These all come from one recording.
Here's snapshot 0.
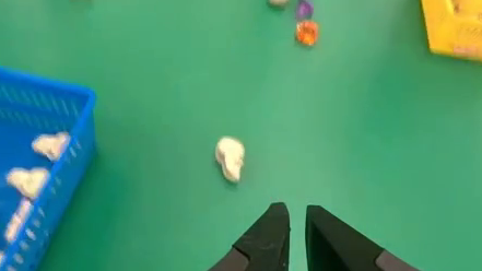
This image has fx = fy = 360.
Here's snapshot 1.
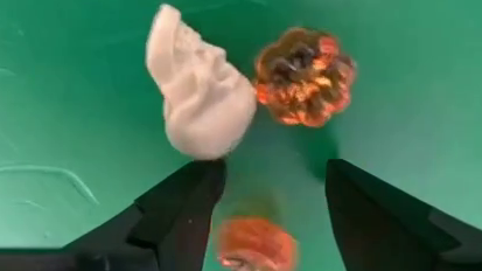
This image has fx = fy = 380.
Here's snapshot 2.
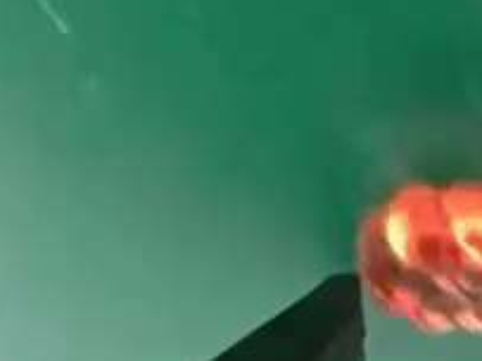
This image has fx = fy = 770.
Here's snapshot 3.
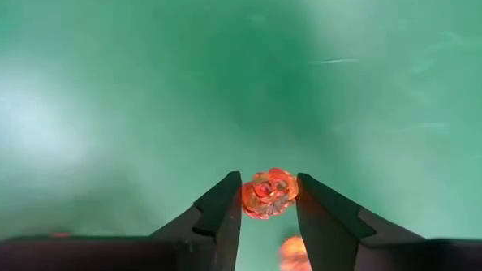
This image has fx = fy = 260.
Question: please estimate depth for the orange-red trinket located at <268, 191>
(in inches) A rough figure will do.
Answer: The depth is 3 inches.

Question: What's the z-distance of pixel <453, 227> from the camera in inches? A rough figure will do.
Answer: Around 5 inches.

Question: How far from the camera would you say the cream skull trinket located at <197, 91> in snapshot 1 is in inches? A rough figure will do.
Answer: Roughly 3 inches from the viewpoint.

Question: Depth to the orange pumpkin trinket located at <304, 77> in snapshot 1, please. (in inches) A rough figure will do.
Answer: 4 inches from the camera.

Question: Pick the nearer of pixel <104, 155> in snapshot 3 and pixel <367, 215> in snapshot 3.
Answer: The nearer one is pixel <367, 215> in snapshot 3.

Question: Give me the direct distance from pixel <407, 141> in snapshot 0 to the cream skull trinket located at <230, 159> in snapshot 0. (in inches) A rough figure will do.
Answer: Best guess: 7 inches.

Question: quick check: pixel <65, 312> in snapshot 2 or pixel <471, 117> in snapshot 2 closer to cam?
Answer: pixel <471, 117> in snapshot 2

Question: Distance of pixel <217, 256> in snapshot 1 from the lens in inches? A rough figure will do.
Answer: That's 5 inches.

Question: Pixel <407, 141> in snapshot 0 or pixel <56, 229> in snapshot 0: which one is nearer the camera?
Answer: Should be pixel <56, 229> in snapshot 0.

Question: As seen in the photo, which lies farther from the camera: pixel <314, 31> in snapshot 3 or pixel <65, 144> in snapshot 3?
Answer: It's pixel <65, 144> in snapshot 3.

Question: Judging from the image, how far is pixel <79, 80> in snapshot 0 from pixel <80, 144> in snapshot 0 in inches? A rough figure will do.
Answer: It's about 4 inches.

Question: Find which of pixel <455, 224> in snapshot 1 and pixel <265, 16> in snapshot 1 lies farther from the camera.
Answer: That's pixel <265, 16> in snapshot 1.

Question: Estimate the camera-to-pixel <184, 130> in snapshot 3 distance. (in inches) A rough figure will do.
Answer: The depth is 5 inches.

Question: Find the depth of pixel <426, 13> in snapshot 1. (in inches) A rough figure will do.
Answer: It's roughly 4 inches from the lens.

